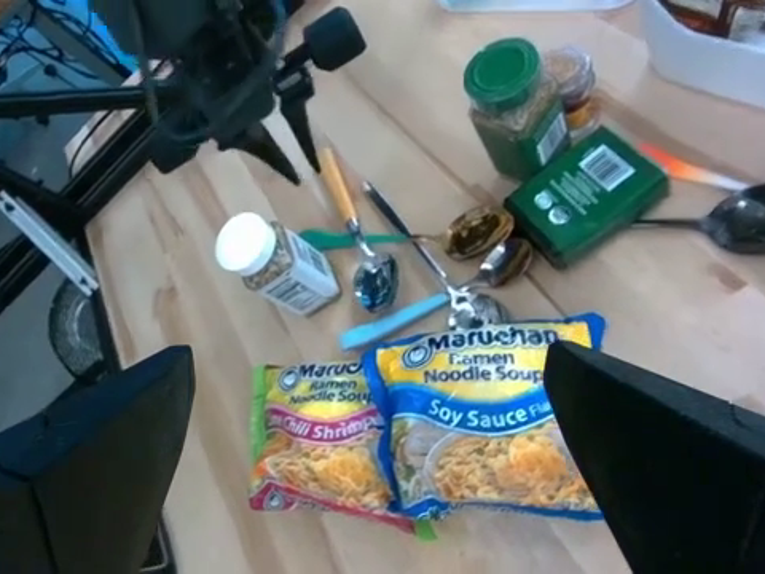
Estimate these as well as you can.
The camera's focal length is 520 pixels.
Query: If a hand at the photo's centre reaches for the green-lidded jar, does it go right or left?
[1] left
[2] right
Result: [2]
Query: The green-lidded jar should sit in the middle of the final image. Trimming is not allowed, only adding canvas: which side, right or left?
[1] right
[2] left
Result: [1]
